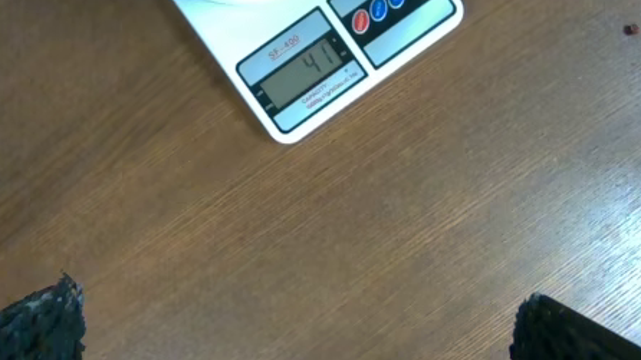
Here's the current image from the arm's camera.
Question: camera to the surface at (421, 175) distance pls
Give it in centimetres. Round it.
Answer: The camera is separated from the surface at (421, 175) by 32 centimetres.

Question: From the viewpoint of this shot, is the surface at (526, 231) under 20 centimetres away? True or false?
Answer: False

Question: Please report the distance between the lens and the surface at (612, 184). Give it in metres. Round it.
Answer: The surface at (612, 184) sits 0.31 metres from the camera.

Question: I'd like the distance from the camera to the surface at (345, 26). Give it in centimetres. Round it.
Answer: Along the camera's viewing axis, the surface at (345, 26) is 30 centimetres out.

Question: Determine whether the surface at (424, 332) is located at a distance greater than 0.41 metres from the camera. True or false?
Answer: False

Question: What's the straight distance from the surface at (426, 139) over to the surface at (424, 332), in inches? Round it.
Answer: In the real scene, the surface at (426, 139) and the surface at (424, 332) are separated by 5 inches, point to point.

